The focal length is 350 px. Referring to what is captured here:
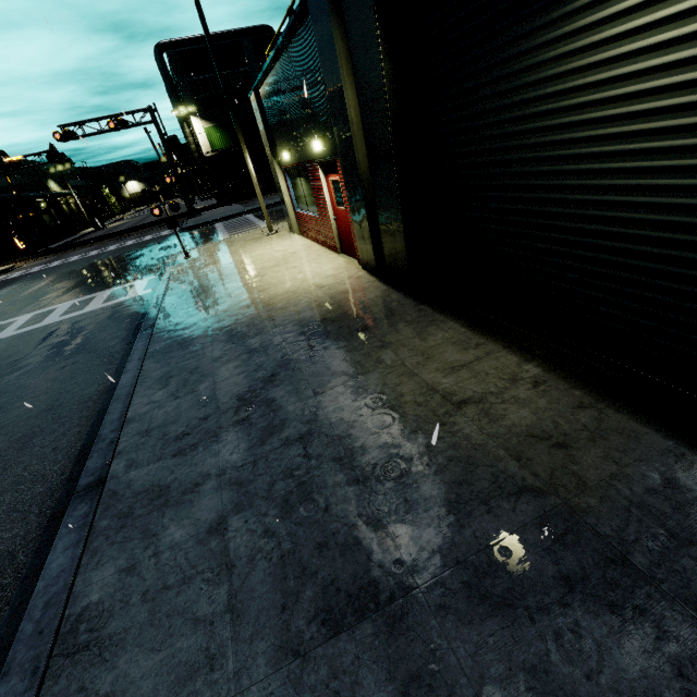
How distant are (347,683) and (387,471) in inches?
58.3

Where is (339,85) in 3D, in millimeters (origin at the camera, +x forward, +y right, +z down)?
(6066, -161, -4578)

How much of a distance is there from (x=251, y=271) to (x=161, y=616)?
364 inches

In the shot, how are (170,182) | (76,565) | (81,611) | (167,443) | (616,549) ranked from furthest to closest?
(170,182), (167,443), (76,565), (81,611), (616,549)

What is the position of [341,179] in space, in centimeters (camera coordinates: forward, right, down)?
(810, -16, -394)

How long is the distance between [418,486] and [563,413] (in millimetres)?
1585

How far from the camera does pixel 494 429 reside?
332 cm

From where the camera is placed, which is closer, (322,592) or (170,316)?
(322,592)

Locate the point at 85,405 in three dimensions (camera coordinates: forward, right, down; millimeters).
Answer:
(6109, -4611, 1002)

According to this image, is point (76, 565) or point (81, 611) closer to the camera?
point (81, 611)

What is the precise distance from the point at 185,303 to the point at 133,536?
708cm

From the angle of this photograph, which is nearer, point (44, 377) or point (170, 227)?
point (44, 377)

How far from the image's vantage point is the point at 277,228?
54.5 ft

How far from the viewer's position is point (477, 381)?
397 centimetres

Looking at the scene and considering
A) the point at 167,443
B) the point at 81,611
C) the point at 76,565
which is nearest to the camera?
the point at 81,611

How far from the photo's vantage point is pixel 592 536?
2357mm

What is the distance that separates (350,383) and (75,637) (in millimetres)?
3240

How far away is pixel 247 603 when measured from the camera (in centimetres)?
247

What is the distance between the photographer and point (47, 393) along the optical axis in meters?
6.89

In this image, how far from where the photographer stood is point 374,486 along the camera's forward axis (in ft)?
10.1

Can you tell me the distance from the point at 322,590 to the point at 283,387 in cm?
269

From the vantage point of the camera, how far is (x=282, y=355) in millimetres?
5535

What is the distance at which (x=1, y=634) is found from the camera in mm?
2871
